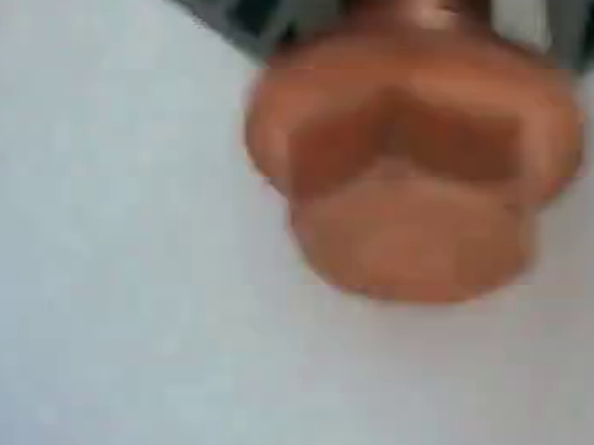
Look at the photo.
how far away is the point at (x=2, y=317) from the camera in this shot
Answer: Roughly 12.2 centimetres.
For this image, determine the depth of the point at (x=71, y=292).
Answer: Roughly 11.9 centimetres.
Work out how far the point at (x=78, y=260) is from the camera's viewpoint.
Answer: Roughly 11.7 centimetres.
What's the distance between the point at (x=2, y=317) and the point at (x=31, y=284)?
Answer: Roughly 0.9 centimetres.
